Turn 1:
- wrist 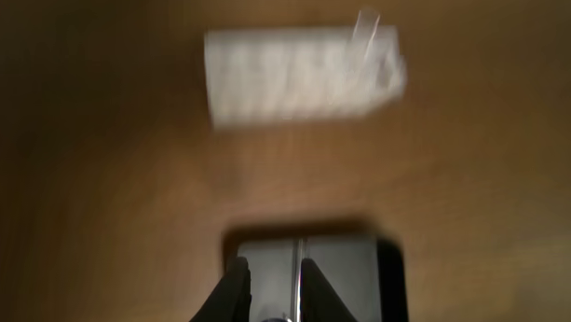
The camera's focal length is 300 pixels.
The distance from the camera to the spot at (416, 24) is 41 cm.
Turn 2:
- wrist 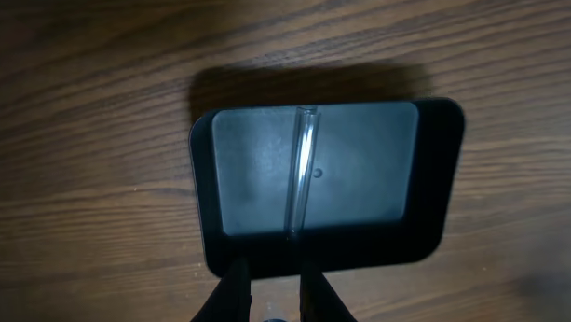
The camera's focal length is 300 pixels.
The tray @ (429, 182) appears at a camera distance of 24 cm.
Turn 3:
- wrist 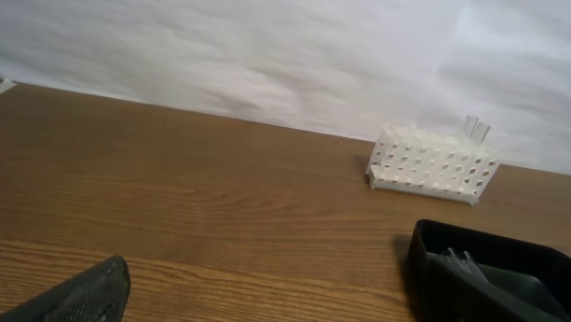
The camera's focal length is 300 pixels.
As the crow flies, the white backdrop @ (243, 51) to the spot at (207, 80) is 9 cm.
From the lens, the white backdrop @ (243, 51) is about 57 cm away.
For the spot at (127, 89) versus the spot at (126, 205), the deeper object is the spot at (127, 89).
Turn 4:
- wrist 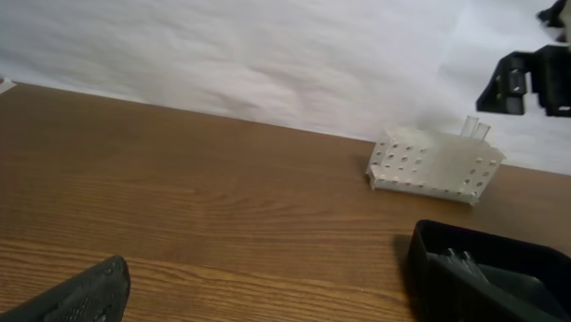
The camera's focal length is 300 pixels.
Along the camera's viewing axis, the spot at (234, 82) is 60 cm out.
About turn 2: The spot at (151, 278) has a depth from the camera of 26 cm.
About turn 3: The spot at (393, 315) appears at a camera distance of 29 cm.
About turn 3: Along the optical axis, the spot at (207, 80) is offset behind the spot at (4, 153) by 21 cm.
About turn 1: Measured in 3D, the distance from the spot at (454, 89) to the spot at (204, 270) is 39 cm.
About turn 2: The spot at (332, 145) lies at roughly 24 cm from the camera.
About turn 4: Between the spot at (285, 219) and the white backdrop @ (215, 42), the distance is 37 cm.
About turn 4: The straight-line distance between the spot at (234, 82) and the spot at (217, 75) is 3 cm.
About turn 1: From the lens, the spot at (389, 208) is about 37 cm away.
